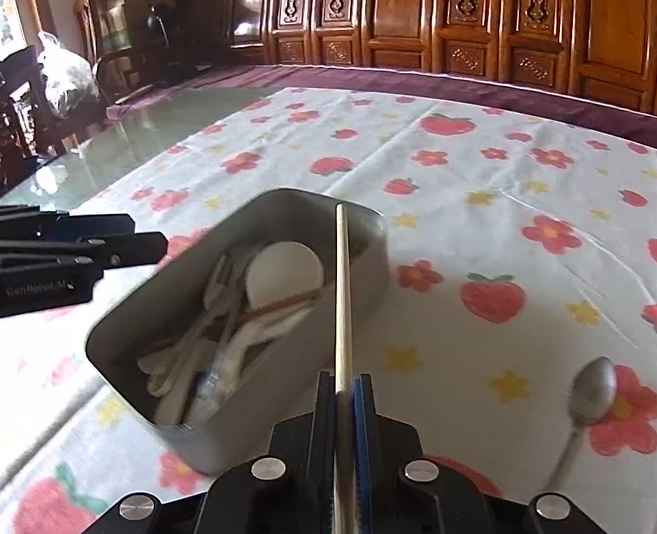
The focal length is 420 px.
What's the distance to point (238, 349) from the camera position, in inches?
10.1 inches

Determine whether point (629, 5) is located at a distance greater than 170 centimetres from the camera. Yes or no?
no

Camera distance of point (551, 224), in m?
0.353 metres

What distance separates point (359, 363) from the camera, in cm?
26.6 centimetres

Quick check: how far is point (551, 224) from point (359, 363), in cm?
23.1 centimetres

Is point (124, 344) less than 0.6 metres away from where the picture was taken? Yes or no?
yes

